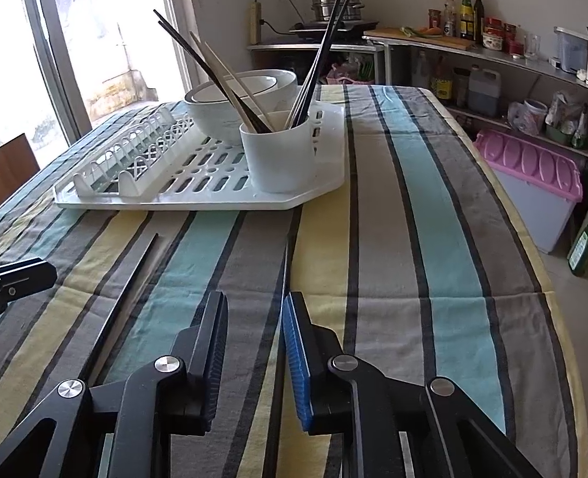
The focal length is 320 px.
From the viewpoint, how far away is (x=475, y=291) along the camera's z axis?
0.208 meters

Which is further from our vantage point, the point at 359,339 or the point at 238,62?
the point at 238,62

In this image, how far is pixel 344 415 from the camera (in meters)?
0.069

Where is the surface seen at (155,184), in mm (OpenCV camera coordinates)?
(-161, -63, 347)

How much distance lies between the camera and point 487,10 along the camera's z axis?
1.008 metres

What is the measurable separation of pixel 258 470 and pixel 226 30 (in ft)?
5.436

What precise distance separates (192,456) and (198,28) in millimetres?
1561

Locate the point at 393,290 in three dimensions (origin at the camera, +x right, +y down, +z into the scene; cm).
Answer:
(7.1, 3.7, 22.0)

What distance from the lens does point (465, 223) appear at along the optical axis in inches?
10.40

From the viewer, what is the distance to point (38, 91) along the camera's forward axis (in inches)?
34.78

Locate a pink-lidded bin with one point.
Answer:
(531,185)

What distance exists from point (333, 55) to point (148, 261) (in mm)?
1480

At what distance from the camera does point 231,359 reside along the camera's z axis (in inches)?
7.42

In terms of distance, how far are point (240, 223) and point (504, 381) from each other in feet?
0.822

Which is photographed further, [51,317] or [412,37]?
[412,37]

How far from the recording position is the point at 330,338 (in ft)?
0.318

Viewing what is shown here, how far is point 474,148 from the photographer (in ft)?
1.204

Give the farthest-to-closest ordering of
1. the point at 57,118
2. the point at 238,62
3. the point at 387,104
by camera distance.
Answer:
the point at 238,62, the point at 57,118, the point at 387,104
